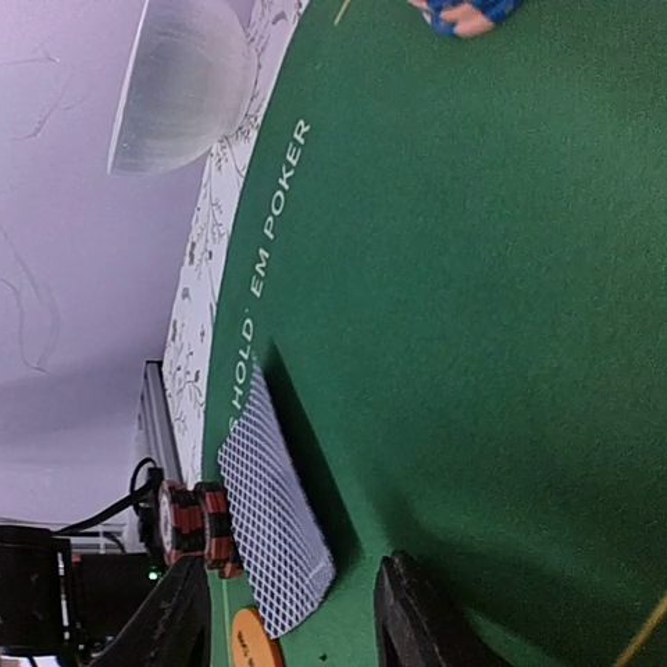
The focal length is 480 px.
**Alignment to the orange disc, two components please: lateral and vertical. Use centimeters.**
left 1.4 cm / down 8.9 cm

**How far must you still advance to be level with the orange disc, in centimeters?**
2.5 cm

